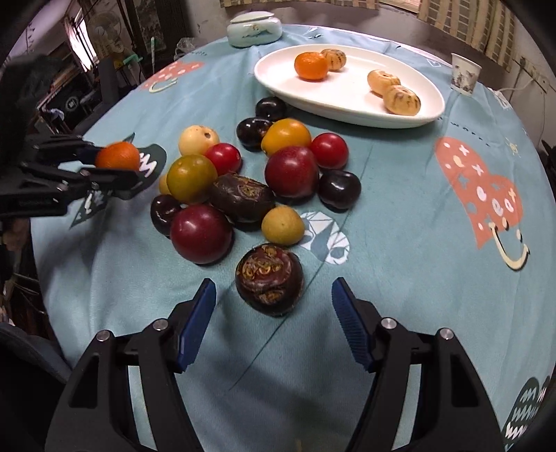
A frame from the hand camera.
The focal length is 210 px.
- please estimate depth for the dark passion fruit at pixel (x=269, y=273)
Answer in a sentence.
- The estimated depth of the dark passion fruit at pixel (x=269, y=273) from the camera is 0.118 m.
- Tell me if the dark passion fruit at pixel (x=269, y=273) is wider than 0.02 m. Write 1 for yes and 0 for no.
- 1
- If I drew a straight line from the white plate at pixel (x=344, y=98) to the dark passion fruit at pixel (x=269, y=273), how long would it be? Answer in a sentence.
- The estimated distance from the dark passion fruit at pixel (x=269, y=273) to the white plate at pixel (x=344, y=98) is 0.222 m.
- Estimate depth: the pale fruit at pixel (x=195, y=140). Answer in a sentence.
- The pale fruit at pixel (x=195, y=140) appears at a camera distance of 0.168 m.
